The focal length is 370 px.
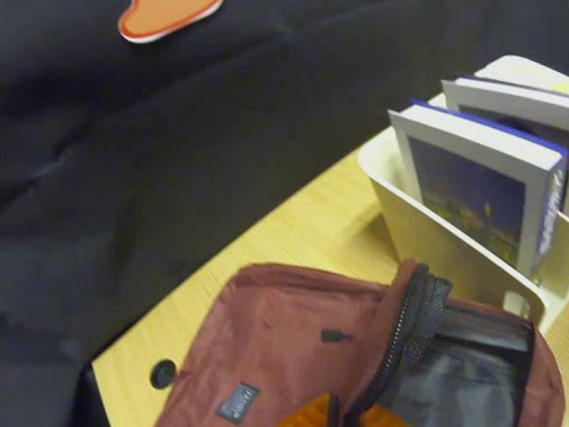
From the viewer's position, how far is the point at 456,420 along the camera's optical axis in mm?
270

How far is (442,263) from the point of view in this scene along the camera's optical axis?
360 mm

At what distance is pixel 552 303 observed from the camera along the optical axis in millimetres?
323

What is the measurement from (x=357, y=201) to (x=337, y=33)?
32.0cm

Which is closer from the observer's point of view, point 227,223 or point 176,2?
point 176,2

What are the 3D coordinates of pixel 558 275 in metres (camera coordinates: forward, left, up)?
(0.309, -0.301, -0.069)

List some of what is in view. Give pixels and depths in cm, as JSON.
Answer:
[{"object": "maroon schoolbag", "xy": [276, 341], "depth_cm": 37.1}, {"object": "white bookshelf", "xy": [455, 263], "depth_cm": 33.4}]

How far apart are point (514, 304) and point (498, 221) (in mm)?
95

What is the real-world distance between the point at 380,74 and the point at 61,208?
0.564 metres

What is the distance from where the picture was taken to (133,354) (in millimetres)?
536

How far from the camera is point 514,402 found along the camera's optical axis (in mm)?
257

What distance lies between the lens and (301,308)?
38.2 cm

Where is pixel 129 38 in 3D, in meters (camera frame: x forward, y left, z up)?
(0.336, 0.179, 0.227)

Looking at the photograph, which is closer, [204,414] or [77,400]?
[204,414]

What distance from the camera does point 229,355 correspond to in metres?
0.374

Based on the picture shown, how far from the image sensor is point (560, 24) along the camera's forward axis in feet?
2.340

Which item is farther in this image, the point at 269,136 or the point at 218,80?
the point at 269,136

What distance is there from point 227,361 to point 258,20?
1.566 ft
